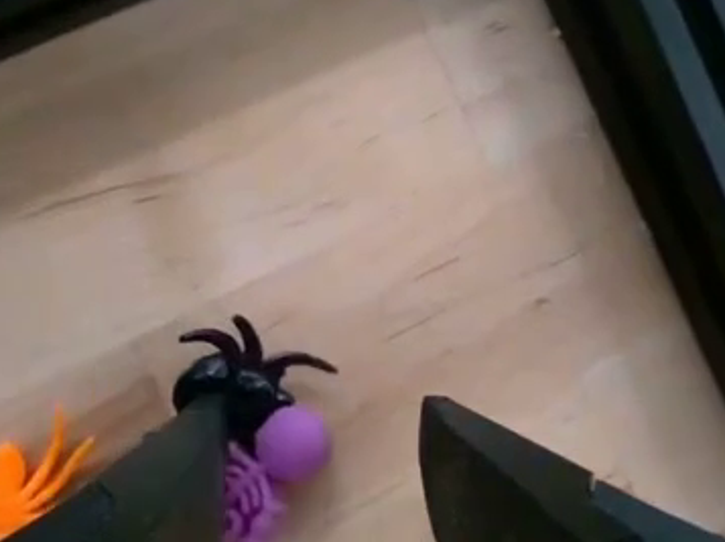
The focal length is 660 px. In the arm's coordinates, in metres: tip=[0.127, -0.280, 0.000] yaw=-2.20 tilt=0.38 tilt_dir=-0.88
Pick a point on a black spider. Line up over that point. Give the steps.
Black spider: pixel (240, 372)
Where the gripper would land: (327, 415)
Gap right in the picture: about -0.014 m
Gap up in the picture: about 0.008 m
Picture right, in the arm's axes = (cos(yaw), sin(yaw)) = (cos(-2.20), sin(-2.20)) = (-0.589, -0.808)
Picture up, in the arm's axes = (-sin(yaw), cos(yaw)) = (0.808, -0.589)
Move = gap right * picture right + gap up * picture up = -0.014 * (-0.589, -0.808) + 0.008 * (0.808, -0.589) = (0.015, 0.007) m
Target = tip + move = (0.127, -0.280) + (0.015, 0.007) = (0.142, -0.273) m
Distance to move = sqrt(0.015^2 + 0.007^2) = 0.017 m
Lined up to begin with (within 0.02 m)? 0.017 < 0.02, so yes
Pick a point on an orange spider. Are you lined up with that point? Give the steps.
Orange spider: pixel (1, 478)
Where the gripper would land: (327, 415)
Gap right in the picture: about -0.054 m
Gap up in the picture: about -0.009 m
Picture right, in the arm's axes = (cos(yaw), sin(yaw)) = (cos(-2.20), sin(-2.20)) = (-0.589, -0.808)
Picture up, in the arm's axes = (-sin(yaw), cos(yaw)) = (0.808, -0.589)
Move = gap right * picture right + gap up * picture up = -0.054 * (-0.589, -0.808) + (-0.009) * (0.808, -0.589) = (0.025, 0.049) m
Target = tip + move = (0.127, -0.280) + (0.025, 0.049) = (0.152, -0.231) m
Distance to move = sqrt(0.025^2 + 0.049^2) = 0.055 m
Lined up (within 0.02 m)? 0.055 >= 0.02, so no
